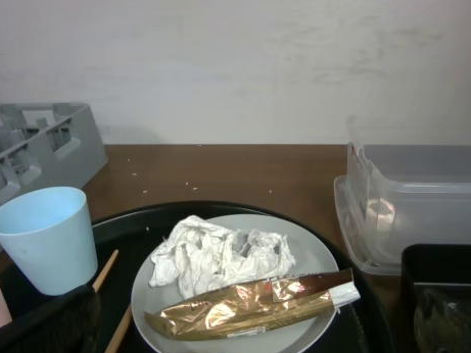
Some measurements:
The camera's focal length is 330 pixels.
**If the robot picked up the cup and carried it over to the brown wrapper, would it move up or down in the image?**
Down

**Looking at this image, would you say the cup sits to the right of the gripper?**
No

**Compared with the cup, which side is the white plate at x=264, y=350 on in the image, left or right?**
Right

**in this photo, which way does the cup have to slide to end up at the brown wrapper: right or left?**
Right

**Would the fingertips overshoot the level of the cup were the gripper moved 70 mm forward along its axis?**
No

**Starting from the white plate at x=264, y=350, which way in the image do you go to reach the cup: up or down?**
Up

